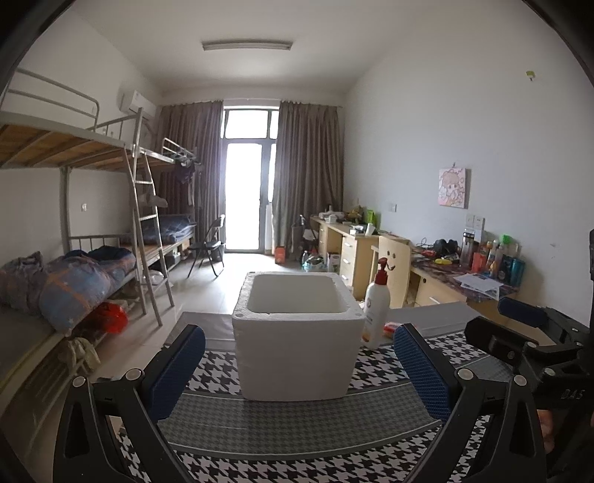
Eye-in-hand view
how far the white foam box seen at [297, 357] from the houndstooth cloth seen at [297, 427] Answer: I'd say 0.11 m.
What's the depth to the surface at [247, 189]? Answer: The surface at [247, 189] sits about 3.77 m away.
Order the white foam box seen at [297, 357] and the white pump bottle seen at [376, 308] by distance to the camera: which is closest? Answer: Looks like the white foam box.
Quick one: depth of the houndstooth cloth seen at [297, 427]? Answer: Somewhere near 0.27 m.
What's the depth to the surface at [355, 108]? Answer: 3.02 m or so.
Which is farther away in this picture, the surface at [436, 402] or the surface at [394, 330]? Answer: The surface at [394, 330] sits farther back.
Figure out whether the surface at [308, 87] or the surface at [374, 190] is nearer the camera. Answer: The surface at [374, 190] is the nearer one.
